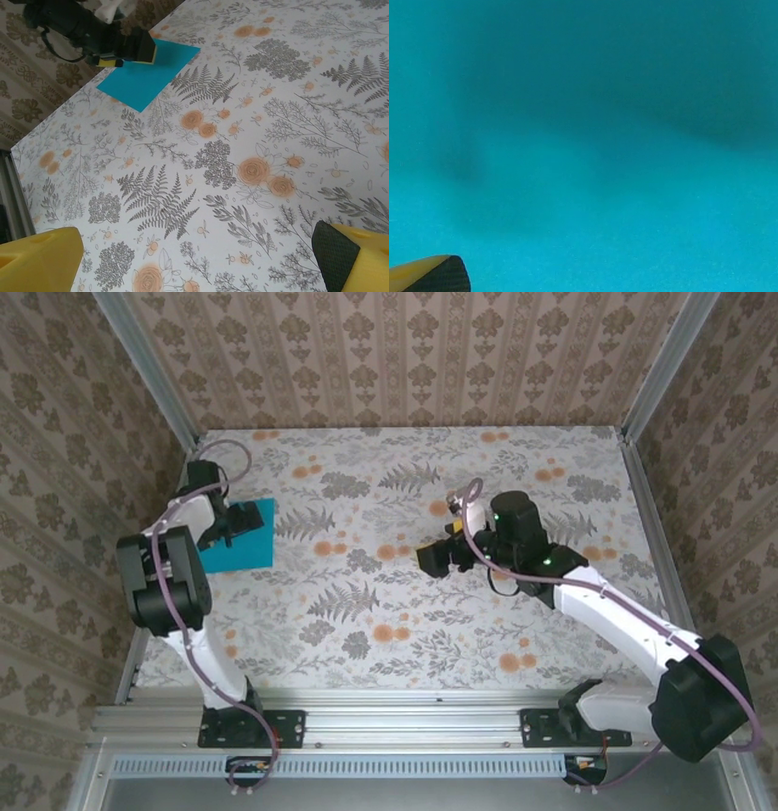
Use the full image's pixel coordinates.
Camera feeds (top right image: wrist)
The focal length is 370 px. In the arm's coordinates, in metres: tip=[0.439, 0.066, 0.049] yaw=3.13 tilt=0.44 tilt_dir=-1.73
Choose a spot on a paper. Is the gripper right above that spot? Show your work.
Paper: pixel (634, 127)
Where the gripper would land: (636, 234)
Gap right in the image ≈ 0.000 m
Gap up in the image ≈ 0.037 m
Image right, in the arm's axes = (cos(yaw), sin(yaw)) = (cos(3.13), sin(3.13)) = (-1.000, 0.012)
Image up, in the arm's axes = (-sin(yaw), cos(yaw)) = (-0.012, -1.000)
Move = gap right × image right + gap up × image up = 0.000 × (-1.000, 0.012) + 0.037 × (-0.012, -1.000) = (0.000, -0.037) m
Target = tip + move = (0.439, 0.066) + (0.000, -0.037) = (0.439, 0.029) m
Distance to move = √(0.000² + (-0.037)²) = 0.037 m
Lined up (within 0.02 m)? 0.037 ≥ 0.02, so no
